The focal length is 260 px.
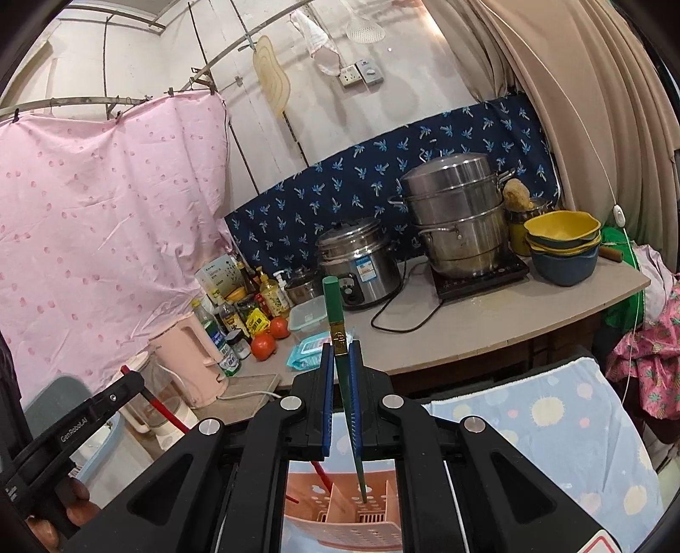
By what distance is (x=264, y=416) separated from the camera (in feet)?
0.225

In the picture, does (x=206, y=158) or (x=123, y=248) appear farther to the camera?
(x=206, y=158)

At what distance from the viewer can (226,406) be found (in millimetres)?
588

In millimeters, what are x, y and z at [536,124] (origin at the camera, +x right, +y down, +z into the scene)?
(739, -612, 647)

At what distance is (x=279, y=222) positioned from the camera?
112.4cm

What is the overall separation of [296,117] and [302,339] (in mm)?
951

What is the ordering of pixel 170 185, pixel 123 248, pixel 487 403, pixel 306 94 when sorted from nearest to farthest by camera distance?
pixel 487 403
pixel 123 248
pixel 170 185
pixel 306 94

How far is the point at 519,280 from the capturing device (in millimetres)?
631

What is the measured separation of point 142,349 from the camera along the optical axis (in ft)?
2.090

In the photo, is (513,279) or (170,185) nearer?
(513,279)

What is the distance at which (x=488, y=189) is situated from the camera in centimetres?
56.7

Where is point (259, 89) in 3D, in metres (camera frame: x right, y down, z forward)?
(-0.394, -0.938, 0.961)

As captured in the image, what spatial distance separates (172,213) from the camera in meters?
0.871

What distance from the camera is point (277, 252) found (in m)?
1.209

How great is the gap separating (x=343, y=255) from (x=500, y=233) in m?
0.474

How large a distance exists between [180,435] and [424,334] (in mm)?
660

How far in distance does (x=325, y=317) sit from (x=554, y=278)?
666mm
